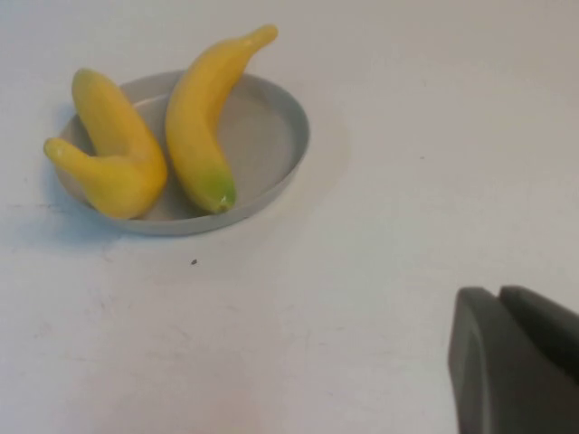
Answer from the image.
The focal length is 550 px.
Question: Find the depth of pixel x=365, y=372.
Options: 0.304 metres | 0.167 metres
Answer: 0.304 metres

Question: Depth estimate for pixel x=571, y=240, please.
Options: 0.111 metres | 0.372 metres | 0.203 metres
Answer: 0.372 metres

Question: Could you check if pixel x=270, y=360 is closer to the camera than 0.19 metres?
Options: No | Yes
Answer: No

